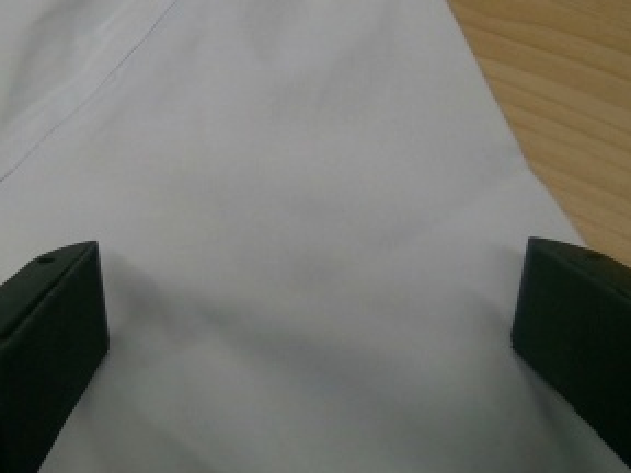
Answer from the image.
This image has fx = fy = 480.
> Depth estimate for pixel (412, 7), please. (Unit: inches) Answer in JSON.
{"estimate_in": 6.0}
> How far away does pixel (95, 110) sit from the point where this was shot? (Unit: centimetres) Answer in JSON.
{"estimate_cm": 11.9}
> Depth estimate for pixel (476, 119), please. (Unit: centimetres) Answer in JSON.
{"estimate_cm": 13.2}
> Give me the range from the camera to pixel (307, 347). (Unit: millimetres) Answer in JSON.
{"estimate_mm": 99}
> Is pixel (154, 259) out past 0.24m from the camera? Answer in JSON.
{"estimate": false}
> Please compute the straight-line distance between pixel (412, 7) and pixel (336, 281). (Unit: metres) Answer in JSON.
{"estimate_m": 0.097}
